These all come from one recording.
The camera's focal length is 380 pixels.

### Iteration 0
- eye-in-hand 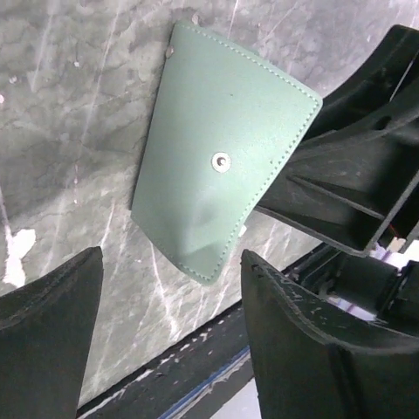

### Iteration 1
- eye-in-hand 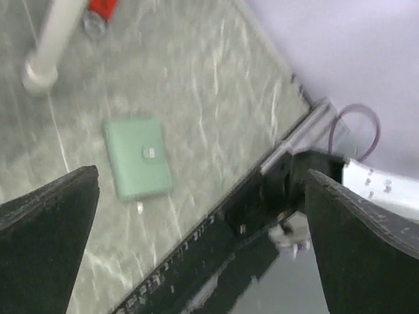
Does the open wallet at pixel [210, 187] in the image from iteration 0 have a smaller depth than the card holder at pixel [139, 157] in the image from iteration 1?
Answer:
Yep.
